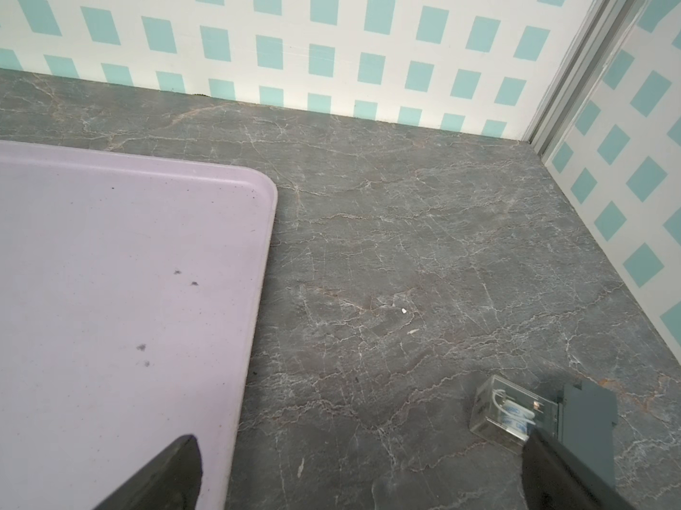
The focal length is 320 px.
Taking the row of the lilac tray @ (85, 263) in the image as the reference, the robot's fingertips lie below it.
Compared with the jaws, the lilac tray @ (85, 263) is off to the left.
